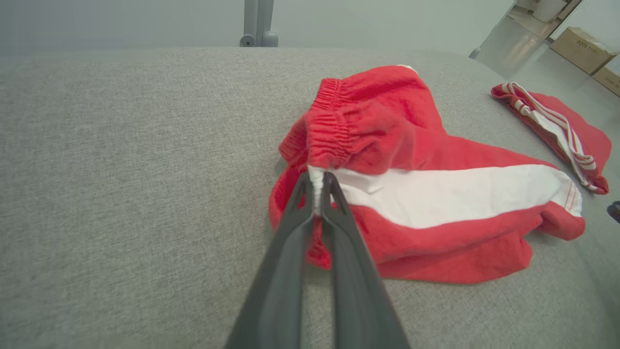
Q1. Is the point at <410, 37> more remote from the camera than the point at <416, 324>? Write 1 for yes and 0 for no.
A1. 1

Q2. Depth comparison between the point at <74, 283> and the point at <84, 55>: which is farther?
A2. the point at <84, 55>

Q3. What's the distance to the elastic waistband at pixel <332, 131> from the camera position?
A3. around 0.118 m

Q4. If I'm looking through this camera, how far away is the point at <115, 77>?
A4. around 0.199 m

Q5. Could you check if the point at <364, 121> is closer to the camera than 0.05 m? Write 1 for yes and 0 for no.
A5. 0

